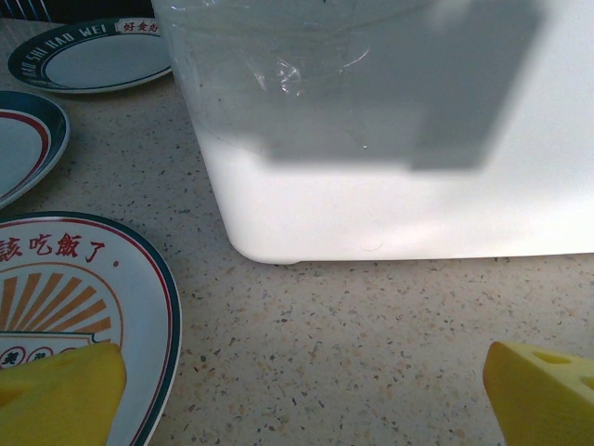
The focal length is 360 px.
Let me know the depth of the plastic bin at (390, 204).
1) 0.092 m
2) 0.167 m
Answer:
2)
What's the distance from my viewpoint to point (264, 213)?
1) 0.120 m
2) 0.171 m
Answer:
2)
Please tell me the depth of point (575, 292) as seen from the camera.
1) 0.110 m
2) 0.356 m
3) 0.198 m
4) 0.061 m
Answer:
3)
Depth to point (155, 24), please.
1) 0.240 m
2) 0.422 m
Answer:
2)
